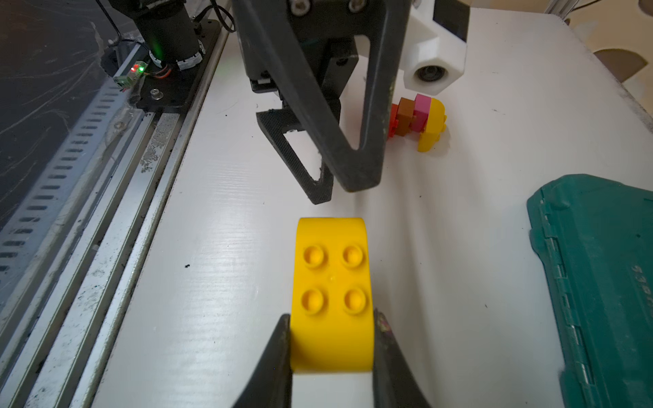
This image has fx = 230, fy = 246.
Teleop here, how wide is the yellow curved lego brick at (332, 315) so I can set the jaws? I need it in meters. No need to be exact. Around 0.03 m
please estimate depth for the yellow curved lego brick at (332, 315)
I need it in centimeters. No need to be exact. Around 9 cm
